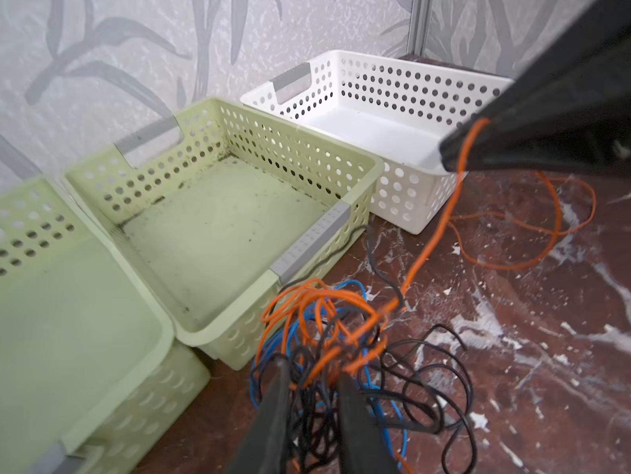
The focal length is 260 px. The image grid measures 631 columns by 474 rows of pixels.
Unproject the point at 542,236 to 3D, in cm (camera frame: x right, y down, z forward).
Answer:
(23.3, -0.1, 27.4)

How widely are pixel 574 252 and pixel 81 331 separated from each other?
1.583 ft

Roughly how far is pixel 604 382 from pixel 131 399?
315mm

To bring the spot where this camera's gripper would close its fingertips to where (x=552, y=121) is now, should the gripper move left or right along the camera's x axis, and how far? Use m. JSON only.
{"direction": "right", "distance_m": 0.086}

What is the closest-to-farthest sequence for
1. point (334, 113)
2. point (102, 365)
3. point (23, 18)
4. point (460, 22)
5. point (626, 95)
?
point (626, 95)
point (102, 365)
point (23, 18)
point (334, 113)
point (460, 22)

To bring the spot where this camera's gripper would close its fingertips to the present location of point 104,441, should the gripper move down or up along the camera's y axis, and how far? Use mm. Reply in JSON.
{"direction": "down", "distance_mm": 57}

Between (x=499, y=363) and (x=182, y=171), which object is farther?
(x=182, y=171)

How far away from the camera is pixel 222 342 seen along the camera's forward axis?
0.18 m

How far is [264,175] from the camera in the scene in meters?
0.39

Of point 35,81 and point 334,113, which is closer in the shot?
point 35,81

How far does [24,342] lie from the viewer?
0.828 ft

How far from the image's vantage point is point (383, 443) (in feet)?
0.21

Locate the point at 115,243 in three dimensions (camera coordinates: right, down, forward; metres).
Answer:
(-0.163, 0.005, 0.214)

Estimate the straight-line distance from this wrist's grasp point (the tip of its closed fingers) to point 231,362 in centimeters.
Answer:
12.9

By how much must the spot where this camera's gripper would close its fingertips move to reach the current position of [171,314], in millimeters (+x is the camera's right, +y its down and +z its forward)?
(-89, -5, 69)

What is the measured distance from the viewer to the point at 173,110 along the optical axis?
0.43m

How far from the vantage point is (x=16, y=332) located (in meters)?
0.26

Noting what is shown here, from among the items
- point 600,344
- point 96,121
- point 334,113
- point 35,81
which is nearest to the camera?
point 600,344

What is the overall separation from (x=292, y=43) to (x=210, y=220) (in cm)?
37.8

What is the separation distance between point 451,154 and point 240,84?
0.47 m

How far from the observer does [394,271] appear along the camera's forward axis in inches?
10.47

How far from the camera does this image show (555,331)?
8.50 inches

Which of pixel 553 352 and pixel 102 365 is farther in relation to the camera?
pixel 102 365

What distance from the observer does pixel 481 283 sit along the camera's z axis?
0.816ft

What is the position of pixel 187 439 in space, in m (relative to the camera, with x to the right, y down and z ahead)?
(-0.094, 0.139, 0.194)

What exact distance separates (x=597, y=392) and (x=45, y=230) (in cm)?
53.4

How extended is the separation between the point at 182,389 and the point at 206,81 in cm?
44.1
